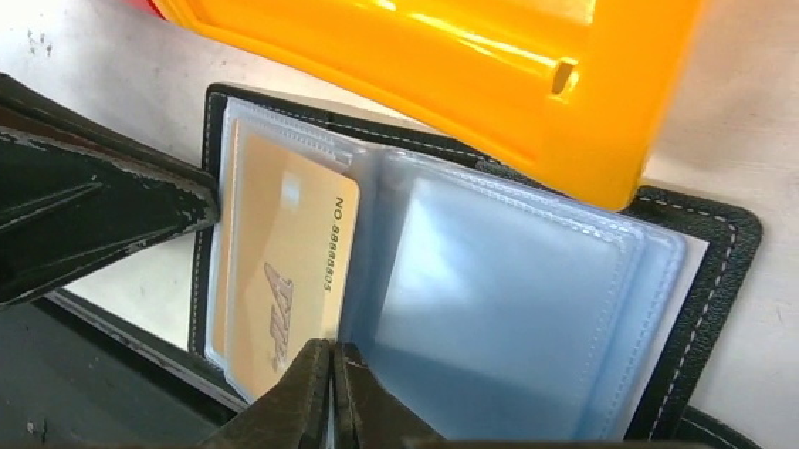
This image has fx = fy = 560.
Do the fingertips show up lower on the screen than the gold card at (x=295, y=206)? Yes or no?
yes
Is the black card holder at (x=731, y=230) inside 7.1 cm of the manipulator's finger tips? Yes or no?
no
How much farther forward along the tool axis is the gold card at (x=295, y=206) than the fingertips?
about 0.036 m
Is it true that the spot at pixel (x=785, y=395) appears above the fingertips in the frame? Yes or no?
no
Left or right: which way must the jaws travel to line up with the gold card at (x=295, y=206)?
left
